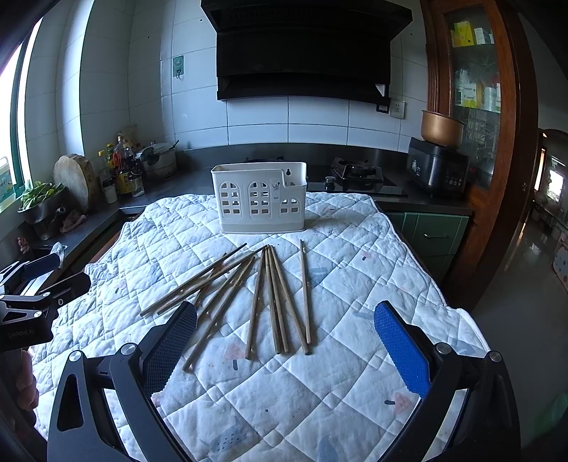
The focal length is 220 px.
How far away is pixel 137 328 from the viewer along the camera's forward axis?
25.2cm

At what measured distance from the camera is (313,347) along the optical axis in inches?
9.76

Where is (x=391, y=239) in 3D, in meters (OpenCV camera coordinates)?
(0.245, -0.006, 0.452)

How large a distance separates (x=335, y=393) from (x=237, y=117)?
121.7cm

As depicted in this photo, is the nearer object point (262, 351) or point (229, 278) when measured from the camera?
point (262, 351)

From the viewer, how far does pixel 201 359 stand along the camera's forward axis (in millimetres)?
228

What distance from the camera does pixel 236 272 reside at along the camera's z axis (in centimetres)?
36.5

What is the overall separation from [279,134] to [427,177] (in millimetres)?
777

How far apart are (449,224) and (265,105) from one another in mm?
1069

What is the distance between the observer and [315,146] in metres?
1.09

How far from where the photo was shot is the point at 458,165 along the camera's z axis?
67.3 centimetres

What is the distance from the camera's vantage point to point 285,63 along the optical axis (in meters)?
0.79

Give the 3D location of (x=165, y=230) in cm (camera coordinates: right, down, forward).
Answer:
(-29.9, -3.0, 50.1)

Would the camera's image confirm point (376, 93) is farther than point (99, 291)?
Yes

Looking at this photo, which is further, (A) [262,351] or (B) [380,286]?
(B) [380,286]

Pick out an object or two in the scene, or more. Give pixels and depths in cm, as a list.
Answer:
- chopsticks [271,299]: 31.1 cm
- white caddy [261,197]: 43.6 cm

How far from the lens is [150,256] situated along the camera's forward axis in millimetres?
408

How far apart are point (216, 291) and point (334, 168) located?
881mm
